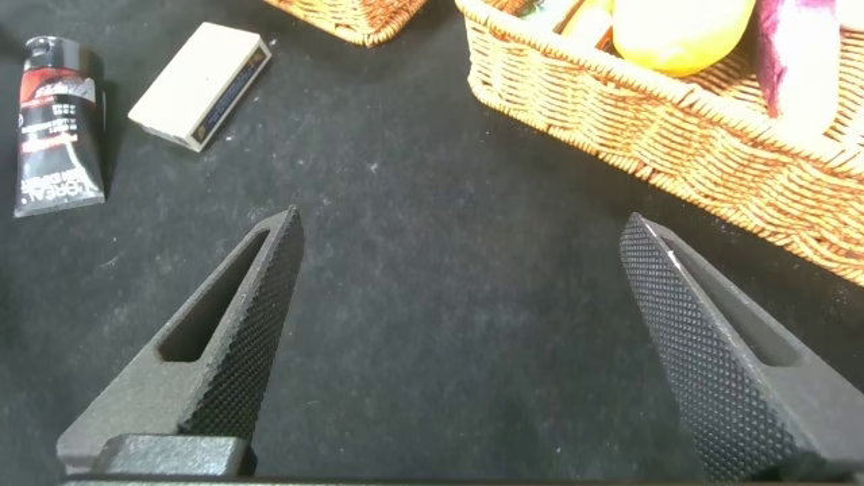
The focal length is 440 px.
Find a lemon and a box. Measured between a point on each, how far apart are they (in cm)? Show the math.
Lemon: pixel (677, 35), depth ≈ 21.7 cm
Box: pixel (181, 110), depth ≈ 30.3 cm
Difference in the image plane ≈ 29.7 cm
Depth difference = 30.3 - 21.7 = 8.6 cm
Distance = √(difference in the image plane² + depth difference²) = √(29.7² + 8.6²) = 30.9 cm
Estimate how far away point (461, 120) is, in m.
0.275
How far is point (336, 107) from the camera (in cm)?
29.9
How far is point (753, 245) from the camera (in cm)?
21.0
